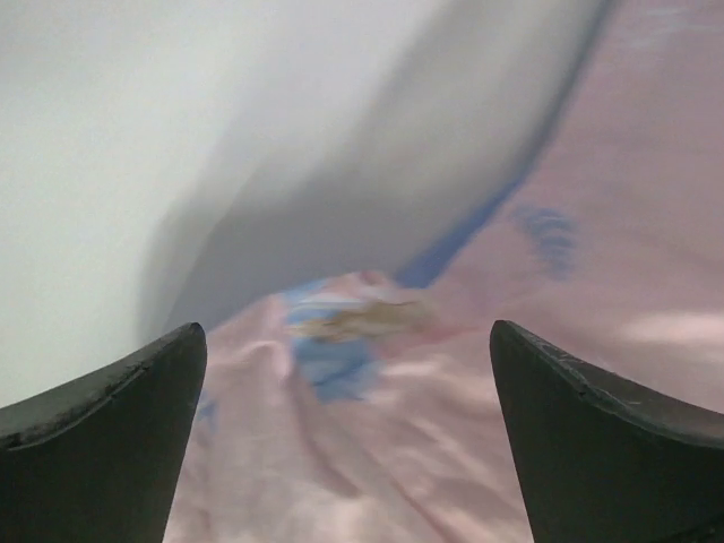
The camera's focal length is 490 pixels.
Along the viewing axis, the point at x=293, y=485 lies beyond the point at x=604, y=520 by 5 in.
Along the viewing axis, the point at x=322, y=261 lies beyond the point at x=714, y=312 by 3 in.
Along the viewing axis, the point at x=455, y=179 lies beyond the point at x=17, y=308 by 4 in.
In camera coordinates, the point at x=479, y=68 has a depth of 12 in.
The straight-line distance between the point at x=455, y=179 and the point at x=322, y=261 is 4 in.
